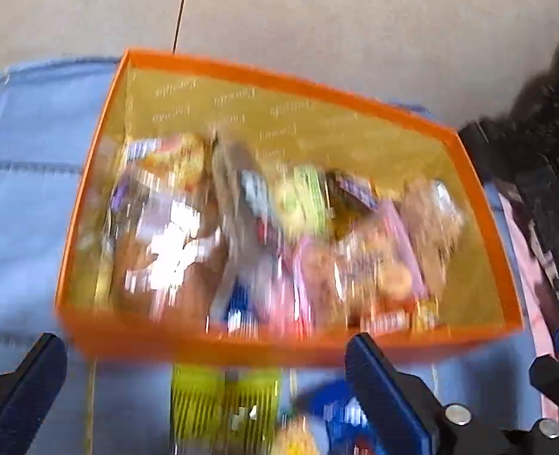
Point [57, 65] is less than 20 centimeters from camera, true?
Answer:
no
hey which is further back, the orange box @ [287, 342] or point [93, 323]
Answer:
the orange box @ [287, 342]
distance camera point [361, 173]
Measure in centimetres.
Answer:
41.1 centimeters
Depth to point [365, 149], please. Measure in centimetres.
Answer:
37.9 centimeters
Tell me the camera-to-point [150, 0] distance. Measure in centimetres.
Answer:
31.7 centimeters
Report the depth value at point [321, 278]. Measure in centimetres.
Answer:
25.3 centimeters
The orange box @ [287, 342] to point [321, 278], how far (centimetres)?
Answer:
8.2 centimeters
